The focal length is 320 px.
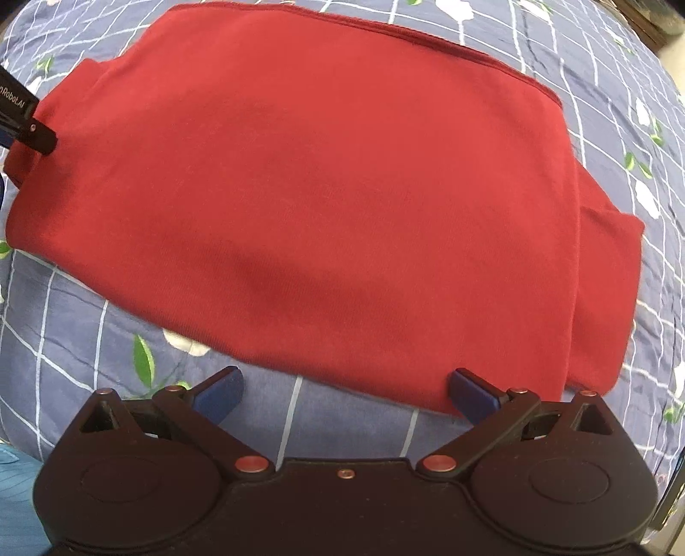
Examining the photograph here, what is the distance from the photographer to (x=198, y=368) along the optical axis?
0.17 metres

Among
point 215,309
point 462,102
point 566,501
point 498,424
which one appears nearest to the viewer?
point 566,501

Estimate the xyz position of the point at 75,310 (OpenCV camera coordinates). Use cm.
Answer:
(-18.8, 1.0, 16.3)

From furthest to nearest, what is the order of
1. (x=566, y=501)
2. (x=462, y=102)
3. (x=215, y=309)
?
(x=462, y=102) > (x=215, y=309) > (x=566, y=501)

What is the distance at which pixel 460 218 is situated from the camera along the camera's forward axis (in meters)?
0.17

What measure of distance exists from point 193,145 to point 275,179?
59mm

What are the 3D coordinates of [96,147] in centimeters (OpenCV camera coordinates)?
(-16.9, -10.0, 15.0)

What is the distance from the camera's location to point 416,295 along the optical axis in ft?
0.53

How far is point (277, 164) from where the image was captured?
0.16 meters

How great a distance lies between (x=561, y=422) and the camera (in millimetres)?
65

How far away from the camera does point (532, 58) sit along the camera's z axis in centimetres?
22.8

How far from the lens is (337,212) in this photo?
0.16 m

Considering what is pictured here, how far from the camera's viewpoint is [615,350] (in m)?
0.17

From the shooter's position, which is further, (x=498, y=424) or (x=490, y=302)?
(x=490, y=302)

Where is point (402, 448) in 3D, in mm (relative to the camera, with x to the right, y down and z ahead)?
(33, 89, 170)

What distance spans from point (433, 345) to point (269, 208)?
111mm

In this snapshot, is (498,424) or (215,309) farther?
(215,309)

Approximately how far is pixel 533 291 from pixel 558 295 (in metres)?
0.02

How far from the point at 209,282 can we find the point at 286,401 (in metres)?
0.08

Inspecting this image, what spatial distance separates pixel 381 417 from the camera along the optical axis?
0.17m

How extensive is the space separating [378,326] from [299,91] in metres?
0.15

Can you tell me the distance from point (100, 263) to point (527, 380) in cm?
25.4
